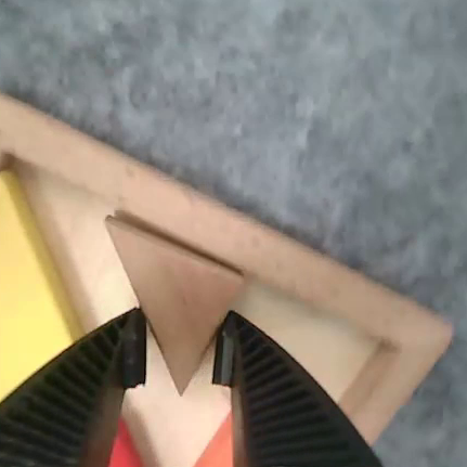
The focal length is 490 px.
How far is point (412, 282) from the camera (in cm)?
12.3
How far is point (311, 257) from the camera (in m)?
0.115
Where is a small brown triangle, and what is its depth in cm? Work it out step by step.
Location: (174, 287)
Edges: (142, 307), (230, 268)
Size in pixels = √((230 − 142)² + (307 − 268)²) = 96 px
True size ≈ 2.3 cm
Distance = focal length × true size ÷ size in pixels = 490 × 2.3 ÷ 96 = 11.7 cm
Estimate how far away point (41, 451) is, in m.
0.081
